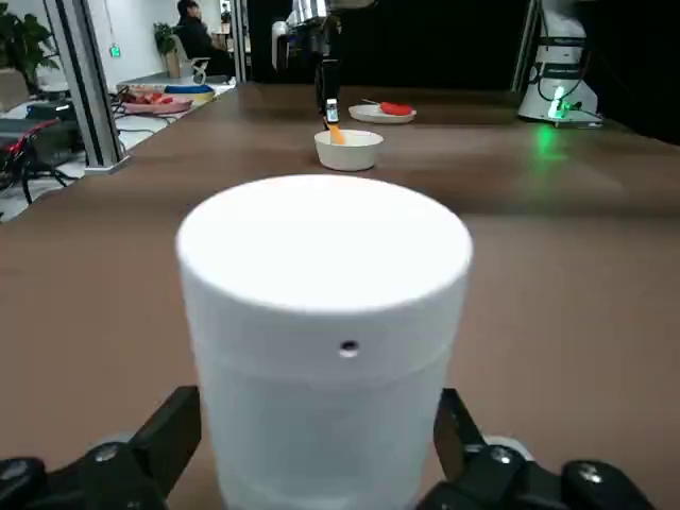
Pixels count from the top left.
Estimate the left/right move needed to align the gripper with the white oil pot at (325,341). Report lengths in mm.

right: 7 mm

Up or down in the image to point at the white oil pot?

up

